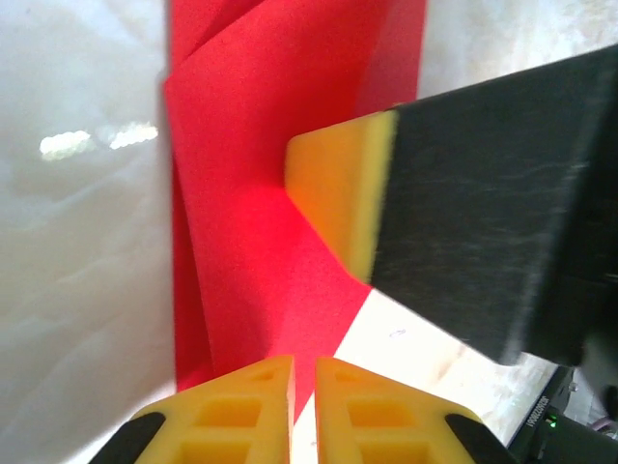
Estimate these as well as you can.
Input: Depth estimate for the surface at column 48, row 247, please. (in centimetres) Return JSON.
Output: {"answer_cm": 7.2}
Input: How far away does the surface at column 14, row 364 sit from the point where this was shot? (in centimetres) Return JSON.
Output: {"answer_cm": 7.3}
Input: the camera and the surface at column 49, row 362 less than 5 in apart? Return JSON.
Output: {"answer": true}
